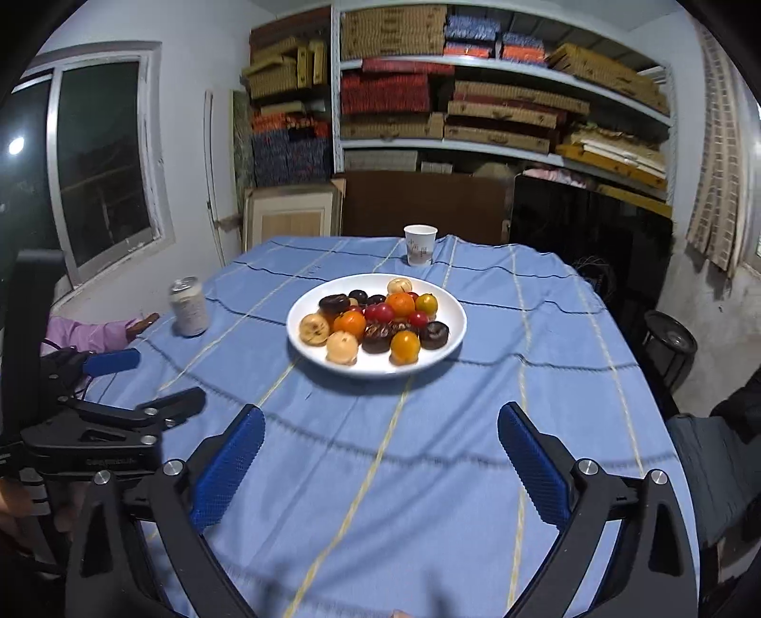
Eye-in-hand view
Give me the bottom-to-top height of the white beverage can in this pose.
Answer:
about 89 millimetres
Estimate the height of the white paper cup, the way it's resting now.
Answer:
about 78 millimetres
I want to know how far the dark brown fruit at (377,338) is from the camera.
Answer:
about 377 millimetres
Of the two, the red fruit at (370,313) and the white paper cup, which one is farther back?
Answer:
the white paper cup
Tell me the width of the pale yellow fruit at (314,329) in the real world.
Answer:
about 42 millimetres
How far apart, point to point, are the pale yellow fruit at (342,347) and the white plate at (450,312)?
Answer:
about 181 millimetres
